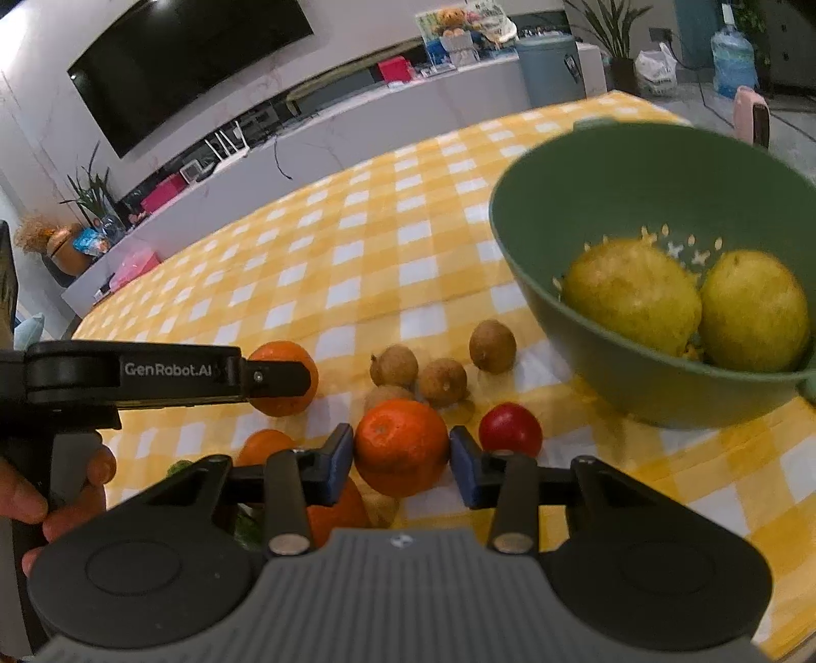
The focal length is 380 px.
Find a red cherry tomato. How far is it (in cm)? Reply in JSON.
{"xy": [510, 431], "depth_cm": 15.7}
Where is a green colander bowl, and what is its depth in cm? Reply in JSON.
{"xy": [638, 204], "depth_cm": 20.9}
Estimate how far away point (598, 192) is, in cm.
20.9
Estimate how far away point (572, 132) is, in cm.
19.0
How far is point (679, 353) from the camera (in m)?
0.131
